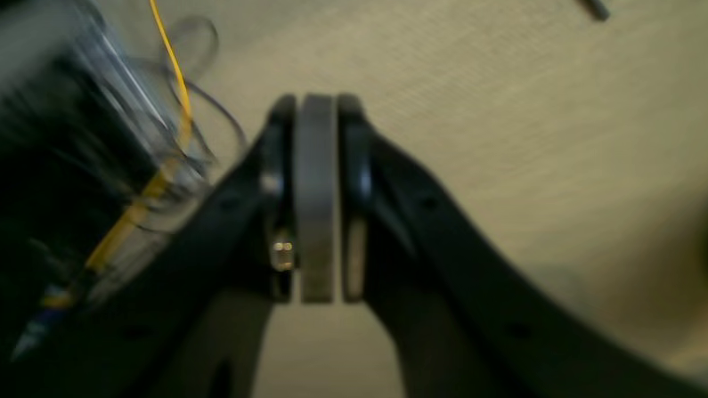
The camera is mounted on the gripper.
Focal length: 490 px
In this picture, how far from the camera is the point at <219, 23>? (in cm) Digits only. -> 30.4
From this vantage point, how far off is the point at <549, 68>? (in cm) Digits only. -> 36.3
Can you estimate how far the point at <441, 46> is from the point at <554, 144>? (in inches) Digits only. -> 5.2
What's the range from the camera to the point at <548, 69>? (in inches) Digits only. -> 14.3
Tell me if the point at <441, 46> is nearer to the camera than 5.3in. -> no
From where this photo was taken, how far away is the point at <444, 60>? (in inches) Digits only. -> 13.5
